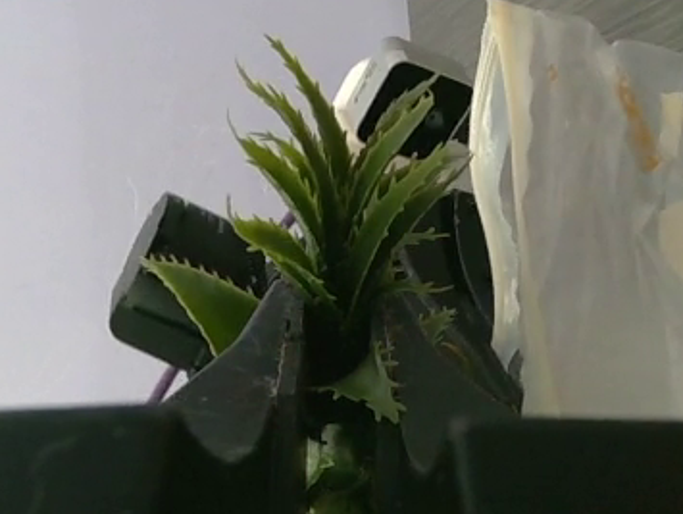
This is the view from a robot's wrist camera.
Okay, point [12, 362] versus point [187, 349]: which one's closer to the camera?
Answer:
point [187, 349]
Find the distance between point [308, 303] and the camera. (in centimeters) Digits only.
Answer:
13.3
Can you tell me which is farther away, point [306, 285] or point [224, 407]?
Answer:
point [306, 285]
